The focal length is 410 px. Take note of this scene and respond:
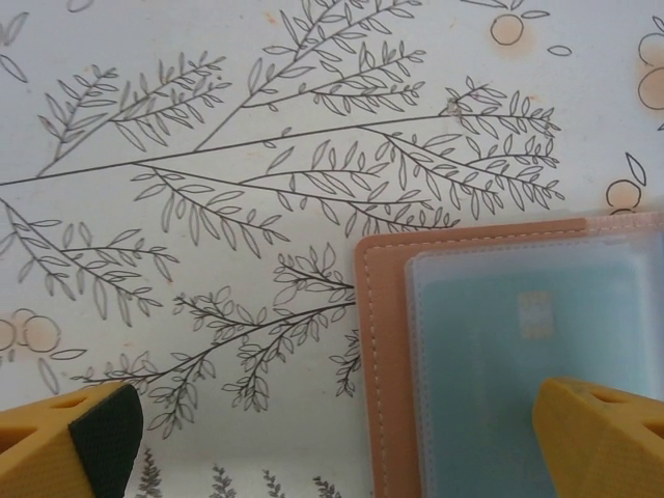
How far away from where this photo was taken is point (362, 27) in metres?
0.10

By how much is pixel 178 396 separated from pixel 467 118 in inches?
4.01

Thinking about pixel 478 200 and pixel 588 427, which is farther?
pixel 478 200

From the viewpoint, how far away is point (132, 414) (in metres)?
0.09

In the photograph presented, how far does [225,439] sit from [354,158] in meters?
0.08

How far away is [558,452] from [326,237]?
0.227ft

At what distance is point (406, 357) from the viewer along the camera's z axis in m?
0.10

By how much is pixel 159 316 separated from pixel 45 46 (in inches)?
2.94

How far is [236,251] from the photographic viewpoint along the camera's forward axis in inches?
4.06

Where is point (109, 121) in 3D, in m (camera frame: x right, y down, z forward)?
(-0.055, -0.032, 0.103)

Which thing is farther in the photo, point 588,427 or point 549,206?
point 549,206

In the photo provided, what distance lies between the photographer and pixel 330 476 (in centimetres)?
10.3

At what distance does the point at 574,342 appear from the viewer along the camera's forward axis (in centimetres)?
9.9

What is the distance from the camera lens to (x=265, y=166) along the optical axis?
0.10 m

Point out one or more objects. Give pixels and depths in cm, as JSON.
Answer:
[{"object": "pale teal card", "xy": [519, 343], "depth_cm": 9.9}]

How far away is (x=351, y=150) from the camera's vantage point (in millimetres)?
104

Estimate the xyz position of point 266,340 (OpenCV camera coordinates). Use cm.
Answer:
(-1.6, 2.3, 10.3)
